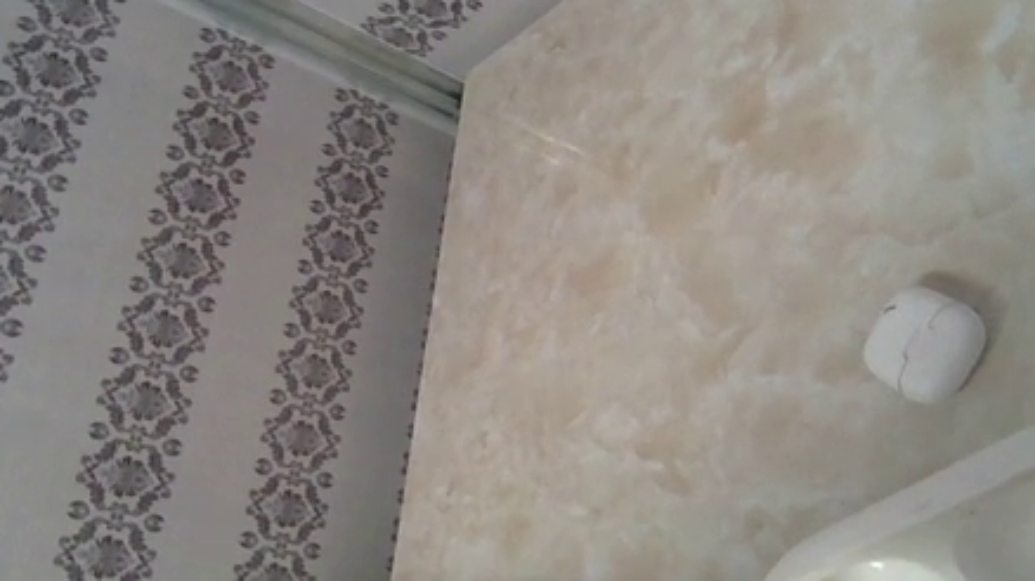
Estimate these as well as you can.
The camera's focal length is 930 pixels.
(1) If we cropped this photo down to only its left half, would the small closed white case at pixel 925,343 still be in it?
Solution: no
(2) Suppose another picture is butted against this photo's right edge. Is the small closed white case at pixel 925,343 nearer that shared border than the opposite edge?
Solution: yes
